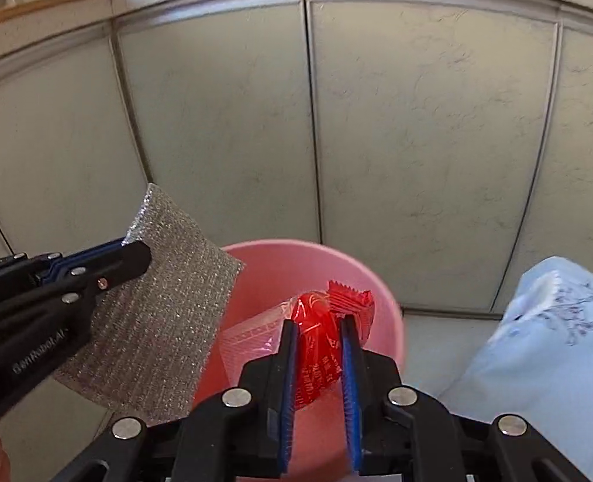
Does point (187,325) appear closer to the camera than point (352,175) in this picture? Yes.
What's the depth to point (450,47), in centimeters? 44.7 cm.
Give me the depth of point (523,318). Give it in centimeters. 24.4 cm.
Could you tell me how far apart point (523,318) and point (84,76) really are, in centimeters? 71.7 cm.
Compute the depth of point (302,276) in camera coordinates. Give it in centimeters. 36.1 cm.
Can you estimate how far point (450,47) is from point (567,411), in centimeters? 49.3 cm.
